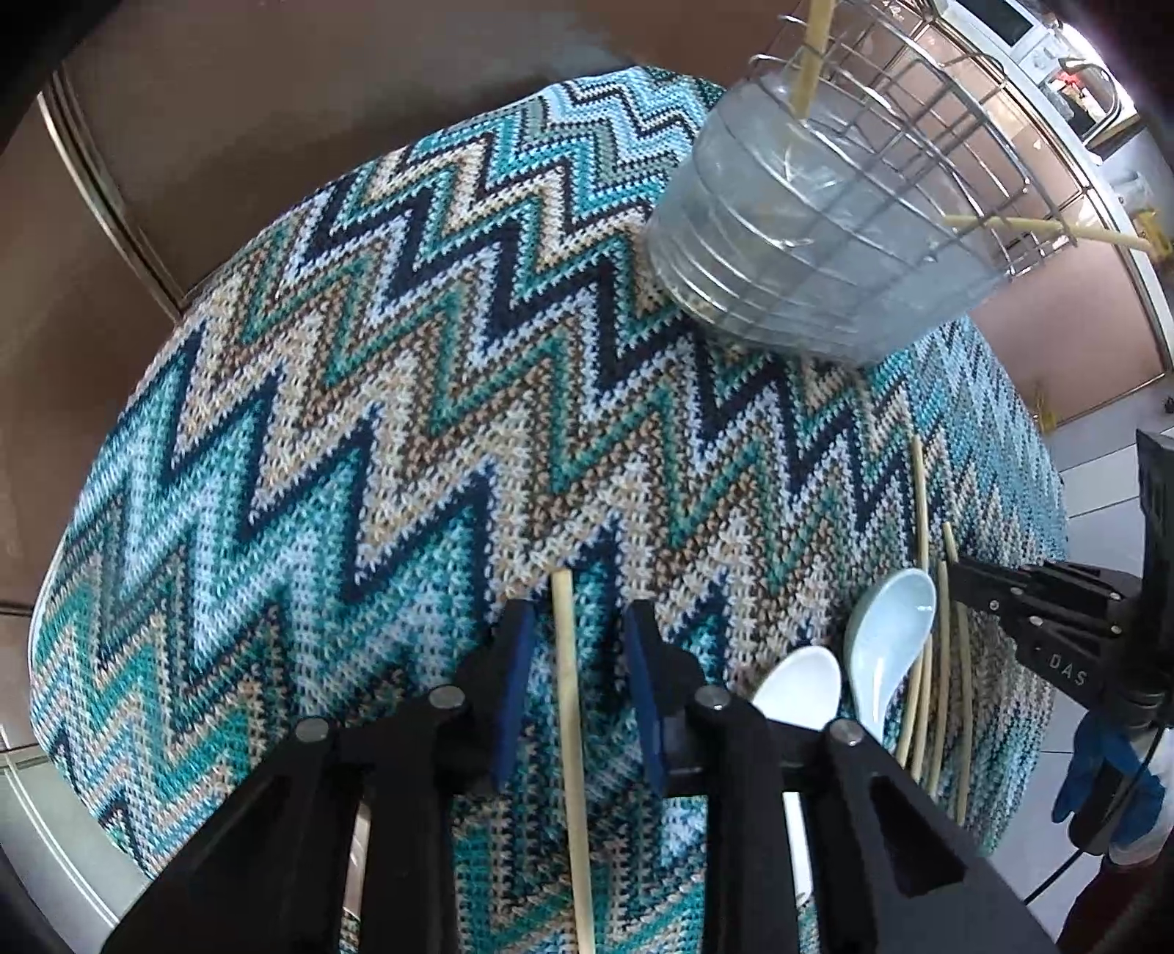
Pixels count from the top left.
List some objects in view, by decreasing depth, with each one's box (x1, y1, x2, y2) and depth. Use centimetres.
1. wooden chopstick: [896, 434, 931, 765], 14.8 cm
2. white spoon: [845, 568, 936, 743], 13.5 cm
3. zigzag patterned tablecloth: [31, 68, 1065, 954], 13.2 cm
4. wooden chopstick: [551, 569, 595, 954], 12.3 cm
5. white spoon: [752, 647, 842, 904], 12.2 cm

